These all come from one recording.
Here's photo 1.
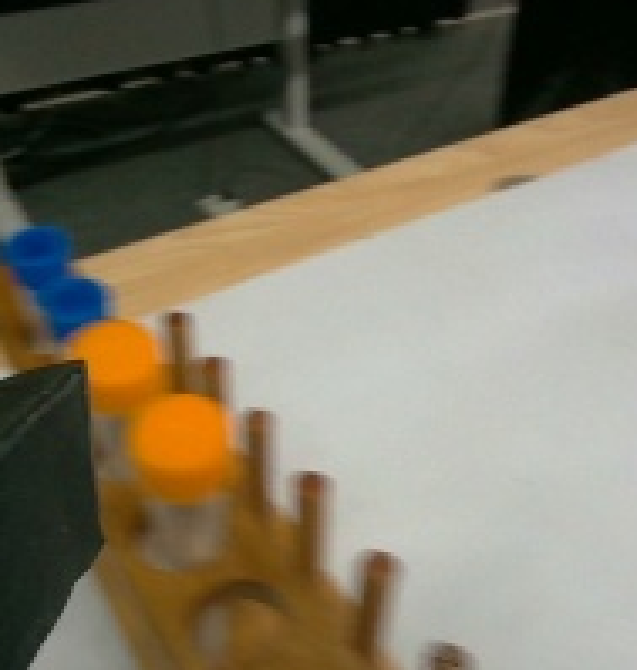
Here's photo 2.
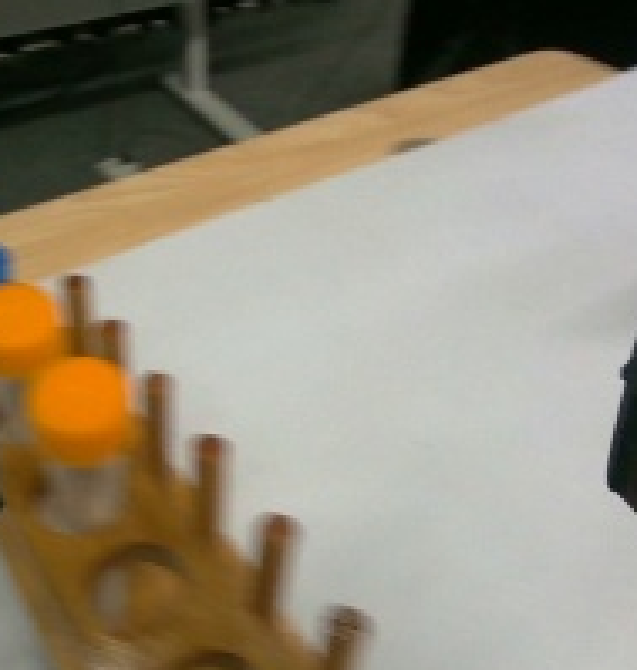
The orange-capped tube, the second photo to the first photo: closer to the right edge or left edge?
Right edge.
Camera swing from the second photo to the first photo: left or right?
Left.
